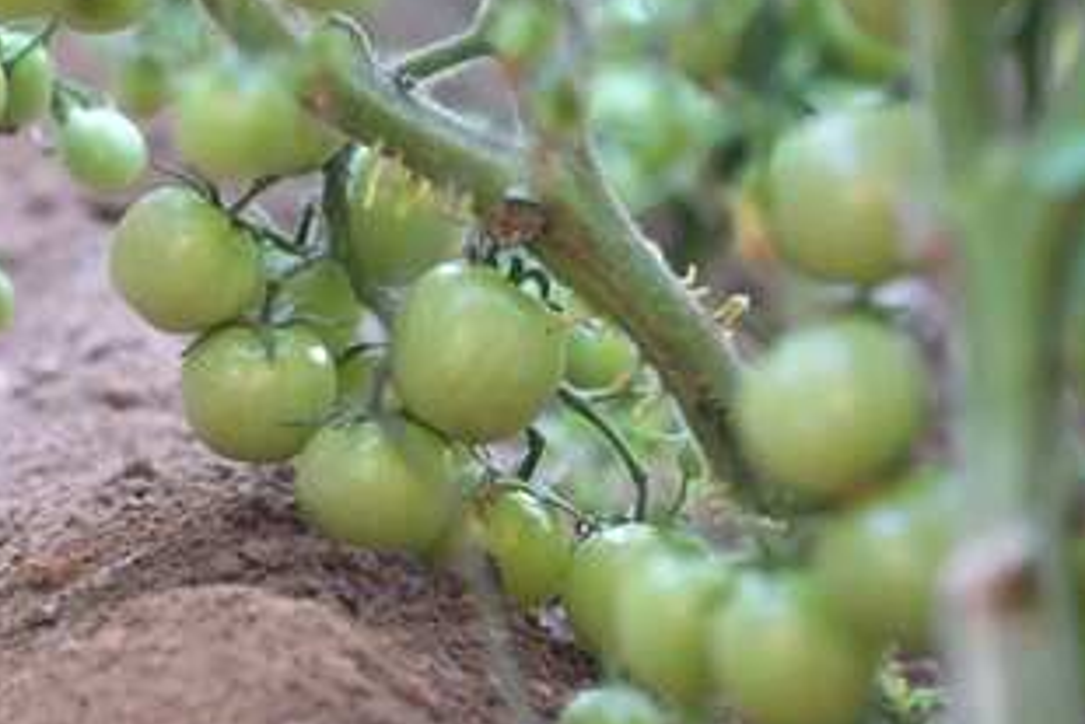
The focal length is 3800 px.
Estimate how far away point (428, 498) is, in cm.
92.4
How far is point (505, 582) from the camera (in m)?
0.948
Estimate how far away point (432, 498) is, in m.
0.924
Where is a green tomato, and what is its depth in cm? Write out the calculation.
Pixel: (831, 407)
Edge pixels: (750, 459), (918, 351)
Size in the image = √((918 - 750)² + (459 - 351)²) = 200 px
Actual size ≈ 4.0 cm
Distance = focal length · actual size / size in the image = 3800 · 4.0 / 200 = 76.0 cm
